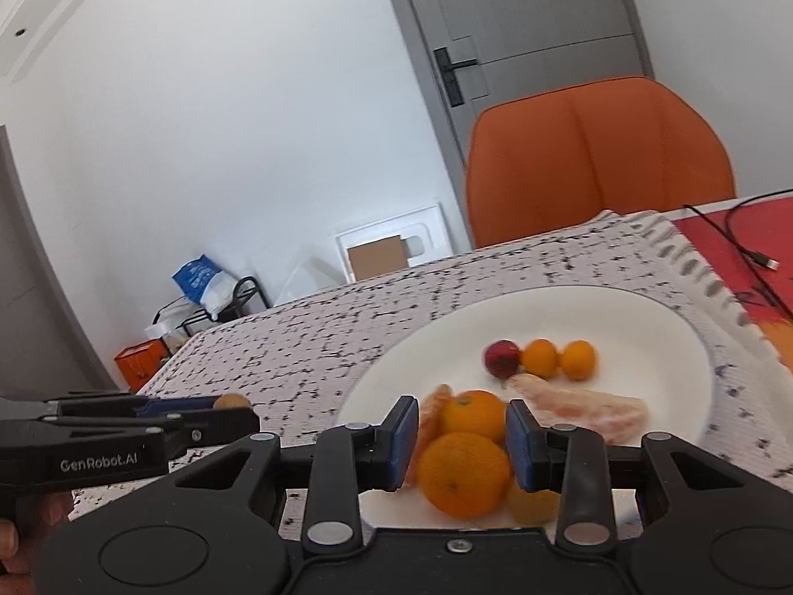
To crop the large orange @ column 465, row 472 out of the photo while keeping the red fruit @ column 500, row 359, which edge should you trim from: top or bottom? bottom
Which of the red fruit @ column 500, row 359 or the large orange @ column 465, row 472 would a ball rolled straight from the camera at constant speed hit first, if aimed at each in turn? the large orange
